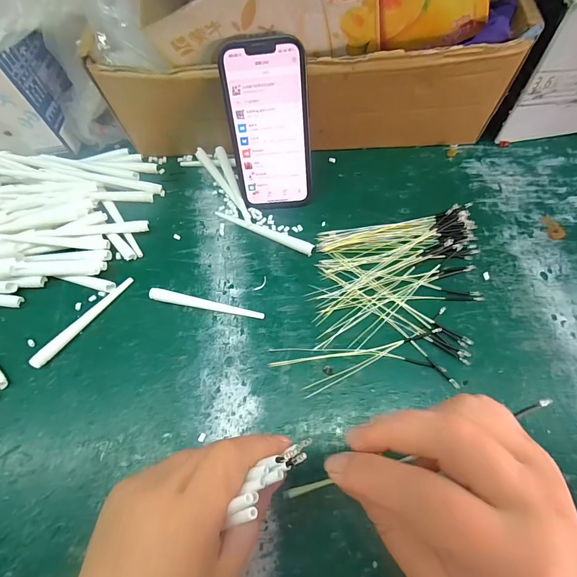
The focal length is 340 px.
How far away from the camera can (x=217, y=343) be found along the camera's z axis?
318mm

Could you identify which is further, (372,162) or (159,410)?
(372,162)

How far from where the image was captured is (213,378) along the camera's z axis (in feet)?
0.999

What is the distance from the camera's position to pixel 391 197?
377 millimetres

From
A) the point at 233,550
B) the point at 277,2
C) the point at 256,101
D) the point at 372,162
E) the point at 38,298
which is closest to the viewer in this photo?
the point at 233,550

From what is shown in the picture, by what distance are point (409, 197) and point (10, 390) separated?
1.417 ft

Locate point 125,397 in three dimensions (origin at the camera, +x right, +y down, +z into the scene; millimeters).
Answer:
(-143, 95, 302)

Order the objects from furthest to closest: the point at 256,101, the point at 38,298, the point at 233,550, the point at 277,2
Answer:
1. the point at 38,298
2. the point at 256,101
3. the point at 277,2
4. the point at 233,550

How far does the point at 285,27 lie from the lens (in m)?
0.285

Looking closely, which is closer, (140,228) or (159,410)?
(159,410)

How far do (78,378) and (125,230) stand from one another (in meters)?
0.158

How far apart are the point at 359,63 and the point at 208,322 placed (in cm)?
26.7

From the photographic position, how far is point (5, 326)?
34.0 cm

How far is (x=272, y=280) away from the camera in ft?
1.128

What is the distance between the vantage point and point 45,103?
380 mm

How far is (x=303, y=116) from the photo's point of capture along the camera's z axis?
32.1 centimetres

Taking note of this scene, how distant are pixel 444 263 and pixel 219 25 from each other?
0.934 ft

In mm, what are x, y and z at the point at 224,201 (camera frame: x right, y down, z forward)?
(-72, -98, 387)

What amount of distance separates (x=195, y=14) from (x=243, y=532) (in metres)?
0.354

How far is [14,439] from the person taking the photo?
292 mm

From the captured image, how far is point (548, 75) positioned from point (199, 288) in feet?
1.294

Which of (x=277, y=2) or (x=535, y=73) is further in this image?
(x=535, y=73)

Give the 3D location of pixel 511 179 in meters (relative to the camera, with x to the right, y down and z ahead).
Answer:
(0.245, -0.120, 0.379)
